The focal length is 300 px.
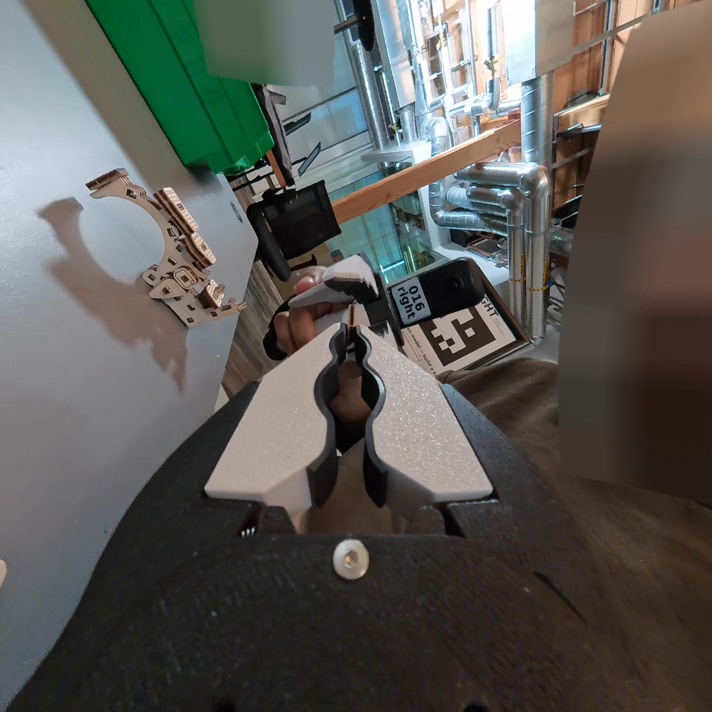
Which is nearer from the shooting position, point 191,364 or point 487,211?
point 191,364

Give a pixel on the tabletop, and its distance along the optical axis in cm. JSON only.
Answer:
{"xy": [77, 346], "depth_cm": 11.4}

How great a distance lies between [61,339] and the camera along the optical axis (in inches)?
4.27

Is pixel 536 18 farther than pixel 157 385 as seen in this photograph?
Yes

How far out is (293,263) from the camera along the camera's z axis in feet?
11.454

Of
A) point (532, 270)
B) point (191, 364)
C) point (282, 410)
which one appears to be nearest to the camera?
point (282, 410)

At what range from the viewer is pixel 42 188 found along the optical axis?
13.0 cm

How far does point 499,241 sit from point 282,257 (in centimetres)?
246.6

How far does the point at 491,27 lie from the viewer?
2176mm

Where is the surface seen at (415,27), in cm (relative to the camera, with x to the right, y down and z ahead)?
(67.5, -372.0, 338.8)

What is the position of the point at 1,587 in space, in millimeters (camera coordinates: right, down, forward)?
(-82, 54, 69)

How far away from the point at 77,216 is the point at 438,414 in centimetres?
18.6

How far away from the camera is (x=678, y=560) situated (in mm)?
173

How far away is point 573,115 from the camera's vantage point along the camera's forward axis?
7.718 feet

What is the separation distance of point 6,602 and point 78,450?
4.1 centimetres

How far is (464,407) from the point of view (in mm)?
87

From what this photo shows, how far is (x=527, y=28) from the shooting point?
1.910 m

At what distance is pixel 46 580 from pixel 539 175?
2889mm
